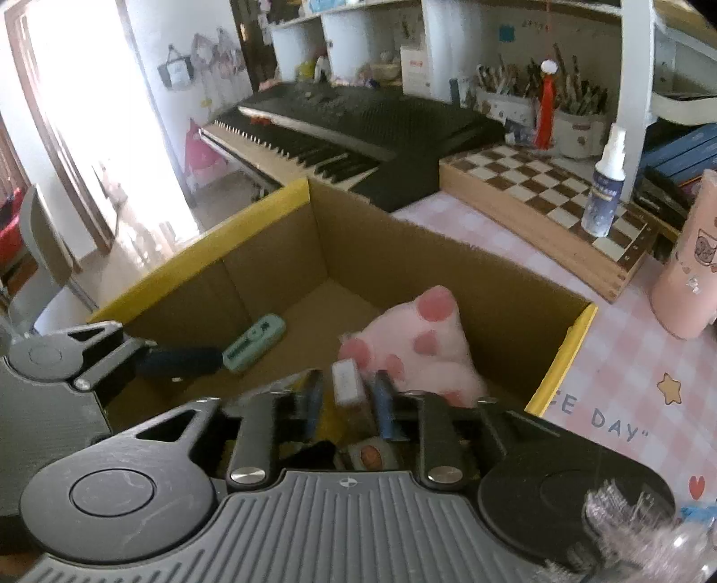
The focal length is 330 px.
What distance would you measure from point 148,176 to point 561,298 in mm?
2888

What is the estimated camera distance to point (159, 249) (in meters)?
1.943

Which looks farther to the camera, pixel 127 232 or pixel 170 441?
pixel 127 232

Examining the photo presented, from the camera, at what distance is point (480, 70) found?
1.685 ft

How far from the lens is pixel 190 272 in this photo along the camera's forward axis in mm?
228

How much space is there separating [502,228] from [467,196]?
0.065 m

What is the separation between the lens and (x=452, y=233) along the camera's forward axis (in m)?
0.370

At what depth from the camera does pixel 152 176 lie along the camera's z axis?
2236 millimetres

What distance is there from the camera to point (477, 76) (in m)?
0.563

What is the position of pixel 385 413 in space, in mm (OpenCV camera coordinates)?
(12, 35, 97)

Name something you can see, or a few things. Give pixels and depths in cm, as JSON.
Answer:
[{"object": "desk", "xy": [628, 359], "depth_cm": 22.0}, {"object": "pink plush paw", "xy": [421, 341], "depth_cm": 19.2}]

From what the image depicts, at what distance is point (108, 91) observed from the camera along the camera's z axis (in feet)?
5.393

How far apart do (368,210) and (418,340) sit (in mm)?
97

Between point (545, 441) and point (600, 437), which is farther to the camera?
point (600, 437)

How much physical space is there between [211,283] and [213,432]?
19.2 cm

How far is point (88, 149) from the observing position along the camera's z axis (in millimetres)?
1814

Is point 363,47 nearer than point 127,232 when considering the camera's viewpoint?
Yes

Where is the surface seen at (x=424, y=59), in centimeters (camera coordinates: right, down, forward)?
(16.7, -50.7, 56.9)
